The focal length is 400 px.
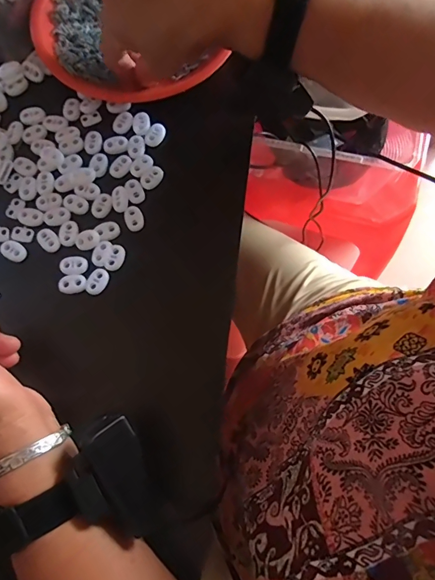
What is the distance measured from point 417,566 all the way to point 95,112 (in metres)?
0.401

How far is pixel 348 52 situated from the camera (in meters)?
0.286

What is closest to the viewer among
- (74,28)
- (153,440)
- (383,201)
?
(153,440)

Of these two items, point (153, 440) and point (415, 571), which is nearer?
point (415, 571)

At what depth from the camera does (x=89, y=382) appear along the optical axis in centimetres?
34.4

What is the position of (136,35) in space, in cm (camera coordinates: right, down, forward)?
(-5.8, -18.5, 29.2)

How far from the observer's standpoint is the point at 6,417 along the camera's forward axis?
22.9 cm

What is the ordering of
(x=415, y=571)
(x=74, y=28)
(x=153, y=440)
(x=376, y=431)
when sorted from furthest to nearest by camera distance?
1. (x=74, y=28)
2. (x=153, y=440)
3. (x=376, y=431)
4. (x=415, y=571)

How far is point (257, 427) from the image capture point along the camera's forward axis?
0.339 m

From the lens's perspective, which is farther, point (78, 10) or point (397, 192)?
point (397, 192)

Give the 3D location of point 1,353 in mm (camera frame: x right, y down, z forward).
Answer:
(-154, 45, 286)

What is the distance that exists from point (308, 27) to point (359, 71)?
0.048 m

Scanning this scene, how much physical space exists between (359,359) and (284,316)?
0.927ft

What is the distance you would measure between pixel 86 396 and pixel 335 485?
0.703 ft

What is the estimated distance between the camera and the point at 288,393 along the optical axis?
31.9 centimetres

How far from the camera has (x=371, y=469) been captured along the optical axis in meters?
0.196

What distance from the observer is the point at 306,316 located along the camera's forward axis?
0.420 m

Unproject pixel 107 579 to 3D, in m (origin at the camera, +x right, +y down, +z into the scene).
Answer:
(-0.062, 0.163, 0.224)

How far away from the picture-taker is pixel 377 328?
245 millimetres

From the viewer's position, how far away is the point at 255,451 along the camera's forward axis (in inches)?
12.75

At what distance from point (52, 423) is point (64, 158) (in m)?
0.227

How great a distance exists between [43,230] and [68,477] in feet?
0.679

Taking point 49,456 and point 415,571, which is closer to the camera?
point 415,571
